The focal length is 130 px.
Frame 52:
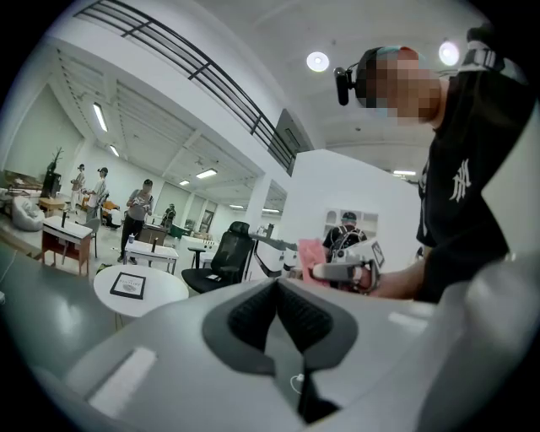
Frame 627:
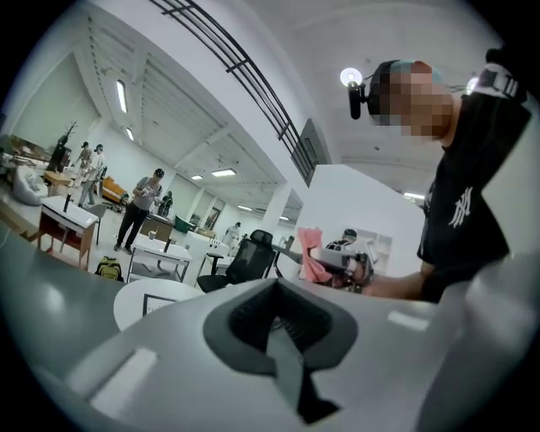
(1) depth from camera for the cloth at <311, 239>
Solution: 22 cm
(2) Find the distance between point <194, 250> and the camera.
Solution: 369 cm
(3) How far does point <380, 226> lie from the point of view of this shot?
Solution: 205 cm
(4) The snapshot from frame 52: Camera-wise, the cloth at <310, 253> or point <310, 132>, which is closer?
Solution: The cloth at <310, 253>
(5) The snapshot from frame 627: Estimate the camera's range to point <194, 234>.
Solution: 407 cm
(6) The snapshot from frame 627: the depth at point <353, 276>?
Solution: 21 cm
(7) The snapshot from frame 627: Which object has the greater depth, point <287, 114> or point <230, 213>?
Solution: Point <230, 213>
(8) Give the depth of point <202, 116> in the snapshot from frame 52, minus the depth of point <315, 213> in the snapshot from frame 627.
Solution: -158 cm
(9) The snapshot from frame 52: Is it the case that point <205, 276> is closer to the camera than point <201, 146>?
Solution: Yes
